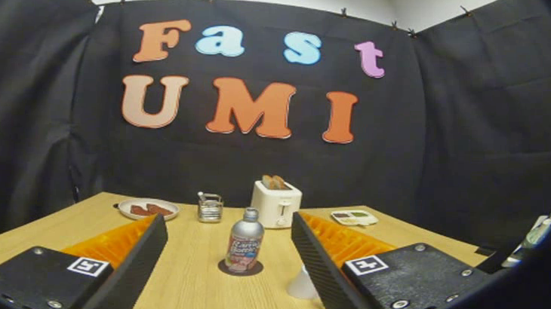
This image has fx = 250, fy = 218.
Find the difference in distance from the camera, point (241, 36) versus point (274, 188).

18 centimeters

From the camera, how far is point (420, 56)?

115 centimeters

Find the real distance, not the image one, between point (321, 131) and point (293, 44).

49 centimeters

What is the distance between point (274, 188) and point (420, 56), measured point to point?

117 centimeters

Depth check: is point (430, 177) in front of point (107, 121) from the camera's point of view?

no

